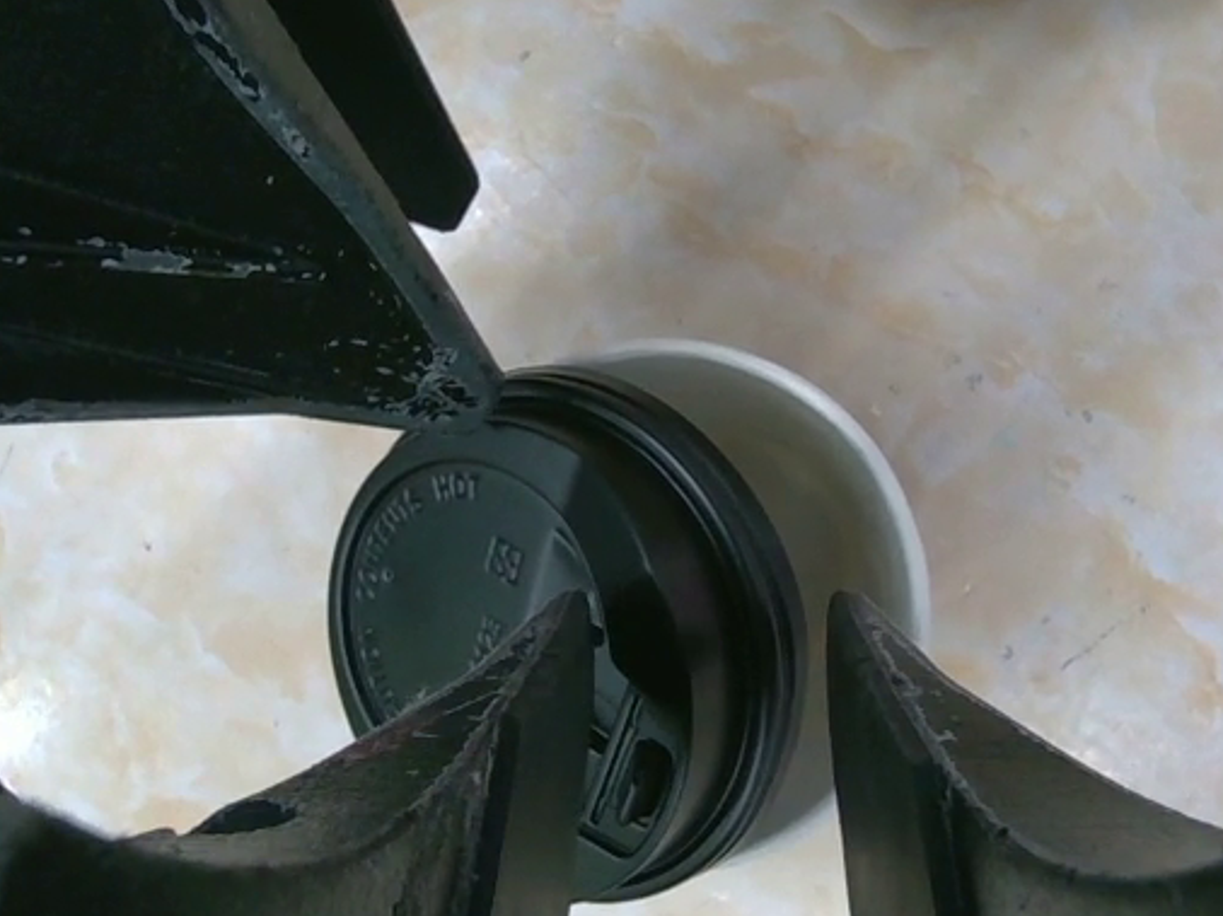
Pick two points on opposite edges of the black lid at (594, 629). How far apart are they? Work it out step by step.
Physical size ≈ 8.0 cm
Edge pixels: (378, 469), (781, 767)
Size in the image = √((781 - 378)² + (767 - 469)²) = 501 px
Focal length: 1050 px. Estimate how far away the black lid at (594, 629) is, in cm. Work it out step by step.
Distance from the camera = focal length · physical size / size in the image = 1050 · 8.0 / 501 = 16.8 cm
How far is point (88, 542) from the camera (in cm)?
28.5
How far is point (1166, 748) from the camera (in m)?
0.25
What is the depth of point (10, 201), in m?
0.10
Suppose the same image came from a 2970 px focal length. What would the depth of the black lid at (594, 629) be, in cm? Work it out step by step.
Distance from the camera = focal length · physical size / size in the image = 2970 · 8.0 / 501 = 47.4 cm
